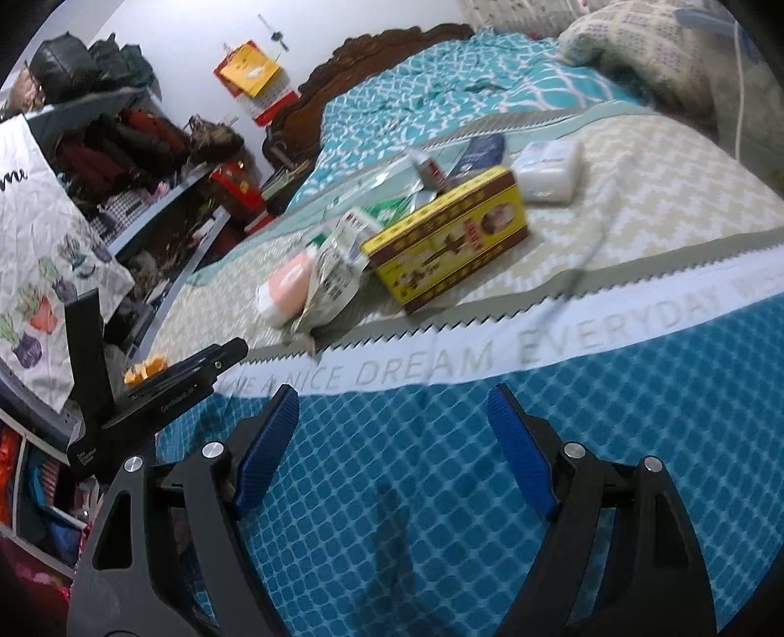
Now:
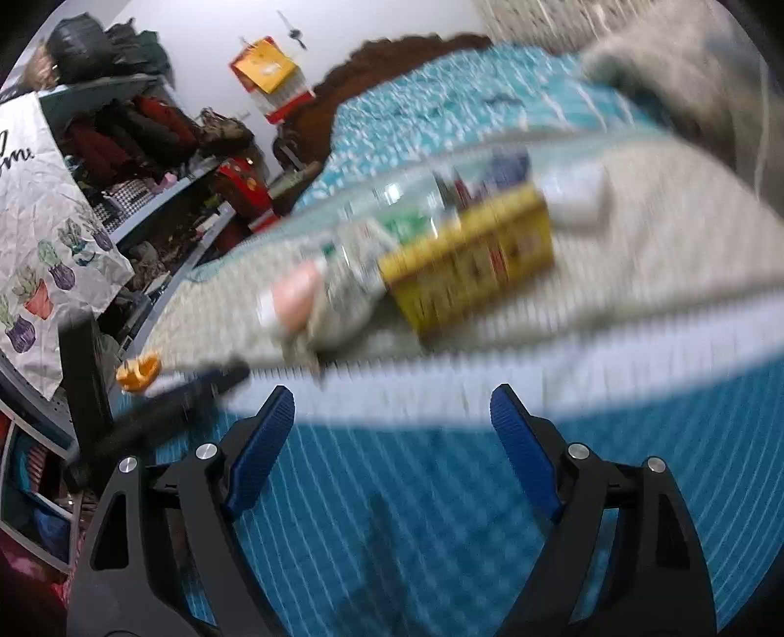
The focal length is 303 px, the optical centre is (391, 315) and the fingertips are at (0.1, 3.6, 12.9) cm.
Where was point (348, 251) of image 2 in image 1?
[337, 240]
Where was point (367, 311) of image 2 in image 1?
[356, 293]
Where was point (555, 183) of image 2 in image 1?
[528, 160]
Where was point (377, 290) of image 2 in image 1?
[364, 273]
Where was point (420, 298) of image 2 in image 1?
[403, 275]
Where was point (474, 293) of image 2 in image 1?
[454, 266]
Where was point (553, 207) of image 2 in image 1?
[526, 181]
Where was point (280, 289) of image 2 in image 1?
[275, 281]
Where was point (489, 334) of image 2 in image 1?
[469, 303]
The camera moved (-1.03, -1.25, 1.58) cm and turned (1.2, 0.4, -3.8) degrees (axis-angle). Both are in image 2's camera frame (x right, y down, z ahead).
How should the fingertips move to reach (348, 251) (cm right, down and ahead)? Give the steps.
In image 1: (337, 240)
Lens distortion: too large to triangulate
Depth by eye ≈ 24.2 cm
Right of the camera = (x - centre x) * depth / focal length = (348 - 391) * 24.2 / 303 = -3.4 cm
Down from the camera = (y - centre y) * depth / focal length = (251 - 315) * 24.2 / 303 = -5.1 cm
From the fingertips = (right, down, depth) - fingertips = (-3.4, -5.1, 24.2) - (0.1, 3.6, 12.9) = (-3.5, -8.7, 11.3) cm
Would closing now pinch that exact spot? no
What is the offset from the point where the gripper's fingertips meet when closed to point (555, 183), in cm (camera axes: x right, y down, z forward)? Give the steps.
In image 1: (528, 160)
Lens distortion: too large to triangulate
Depth by eye ≈ 21.8 cm
Right of the camera ≈ 14.4 cm
Down from the camera ≈ -11.5 cm
From the fingertips = (right, down, depth) - fingertips = (14.4, -11.5, 21.8) - (0.1, 3.6, 12.9) = (14.3, -15.1, 8.9) cm
Would closing now pinch that exact spot? no
